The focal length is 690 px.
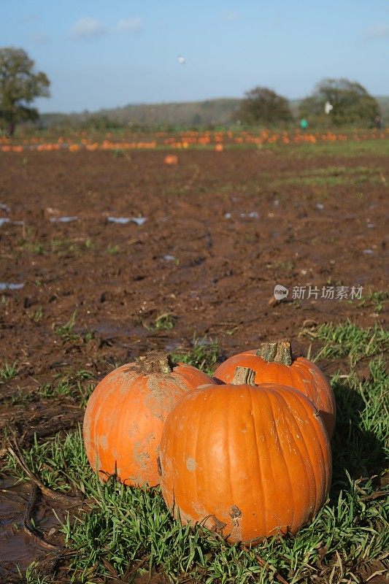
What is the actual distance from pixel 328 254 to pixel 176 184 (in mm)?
9605

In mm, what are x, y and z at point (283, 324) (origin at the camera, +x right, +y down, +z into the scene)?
(795, 290, 6137)

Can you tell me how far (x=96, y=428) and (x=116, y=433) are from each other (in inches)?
5.5

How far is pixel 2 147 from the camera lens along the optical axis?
37.8 meters

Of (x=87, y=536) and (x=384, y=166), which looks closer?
(x=87, y=536)

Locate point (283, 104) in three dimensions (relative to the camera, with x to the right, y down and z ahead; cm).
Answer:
(792, -1665, 6112)

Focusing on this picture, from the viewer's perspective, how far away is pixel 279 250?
9461 mm

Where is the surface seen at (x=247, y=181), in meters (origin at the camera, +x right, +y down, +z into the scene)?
(1.43, -3.01, 18.73)

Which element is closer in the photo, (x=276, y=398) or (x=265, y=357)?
(x=276, y=398)

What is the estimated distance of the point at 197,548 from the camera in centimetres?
282

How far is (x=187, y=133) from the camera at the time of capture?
4894 centimetres

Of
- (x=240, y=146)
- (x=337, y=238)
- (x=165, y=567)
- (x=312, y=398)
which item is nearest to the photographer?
(x=165, y=567)

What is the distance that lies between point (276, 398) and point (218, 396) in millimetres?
254

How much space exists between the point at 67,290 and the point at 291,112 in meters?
57.3

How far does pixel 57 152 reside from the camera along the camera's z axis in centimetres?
3278

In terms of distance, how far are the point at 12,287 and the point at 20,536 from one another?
16.7 feet

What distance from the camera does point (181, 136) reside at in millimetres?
45094

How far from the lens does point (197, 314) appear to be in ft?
21.6

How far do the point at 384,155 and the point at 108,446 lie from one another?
24641 millimetres

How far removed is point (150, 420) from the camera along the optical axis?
3.30 meters

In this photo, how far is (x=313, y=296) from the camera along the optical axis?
7.25 meters

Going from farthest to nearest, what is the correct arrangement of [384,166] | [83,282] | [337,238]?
[384,166] > [337,238] > [83,282]
